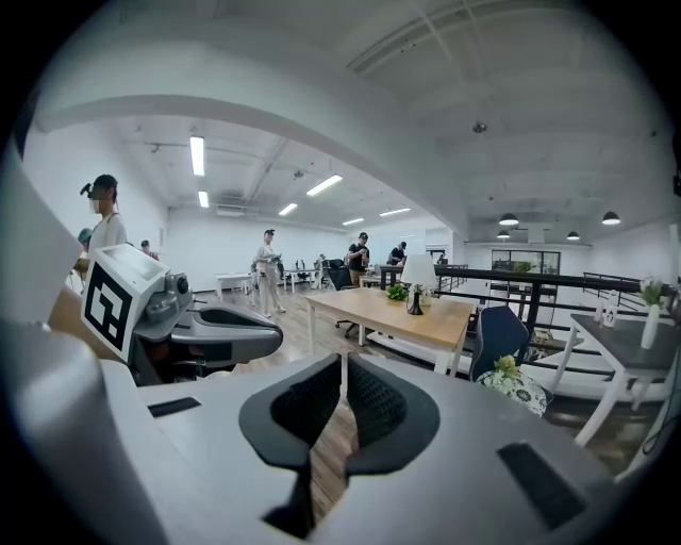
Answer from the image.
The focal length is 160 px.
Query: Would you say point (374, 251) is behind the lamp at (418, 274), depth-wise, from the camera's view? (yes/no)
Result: yes
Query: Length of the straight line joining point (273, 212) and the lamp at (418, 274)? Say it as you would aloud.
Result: six hundred sixty-eight centimetres
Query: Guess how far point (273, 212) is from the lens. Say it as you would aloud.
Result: six hundred twelve centimetres
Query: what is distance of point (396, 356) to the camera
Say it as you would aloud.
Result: one hundred seventy-eight centimetres
